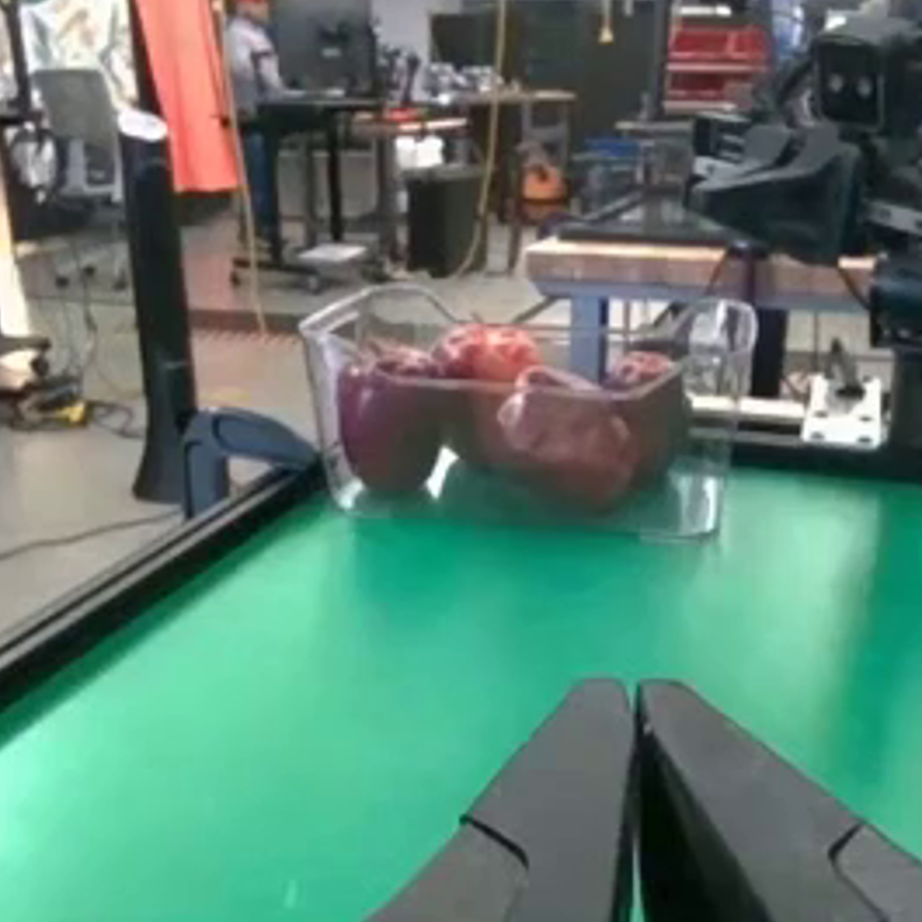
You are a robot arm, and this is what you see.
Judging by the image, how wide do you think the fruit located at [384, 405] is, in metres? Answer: About 0.058 m, judging by the image.
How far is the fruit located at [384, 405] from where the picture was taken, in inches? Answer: It's roughly 24.6 in from the lens.
